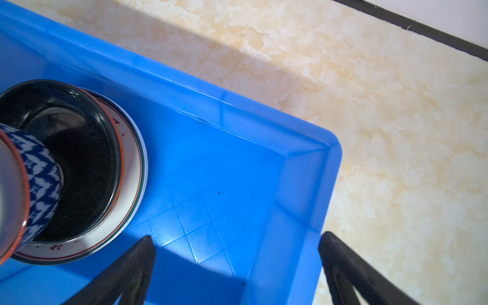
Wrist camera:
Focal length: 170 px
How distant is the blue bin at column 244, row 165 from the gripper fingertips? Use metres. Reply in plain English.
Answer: Straight-line range from the fingertips to the blue bin at column 244, row 165: 0.137 metres.
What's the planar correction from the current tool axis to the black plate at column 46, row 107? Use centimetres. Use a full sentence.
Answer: Move the gripper 19.2 centimetres to the left and 4.1 centimetres up.
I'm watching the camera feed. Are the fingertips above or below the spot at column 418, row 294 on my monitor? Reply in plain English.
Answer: The fingertips appear above the spot at column 418, row 294 in the shot.
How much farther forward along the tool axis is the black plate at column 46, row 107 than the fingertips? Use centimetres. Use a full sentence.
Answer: Along the tool axis, the black plate at column 46, row 107 sits beyond the tool tip by 11.2 centimetres.
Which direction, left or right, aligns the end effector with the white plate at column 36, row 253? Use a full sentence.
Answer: Relative to my fingers, the white plate at column 36, row 253 is on my left.
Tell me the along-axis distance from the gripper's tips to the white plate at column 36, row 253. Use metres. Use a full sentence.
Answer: Moving straight along its axis, the tool tip reaches the level of the white plate at column 36, row 253 after 0.055 metres.
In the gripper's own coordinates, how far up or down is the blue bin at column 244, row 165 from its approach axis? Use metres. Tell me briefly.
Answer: Shift 0.038 metres down.
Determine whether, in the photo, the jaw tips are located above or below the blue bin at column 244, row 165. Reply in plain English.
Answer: The jaw tips appear below the blue bin at column 244, row 165 in the photo.
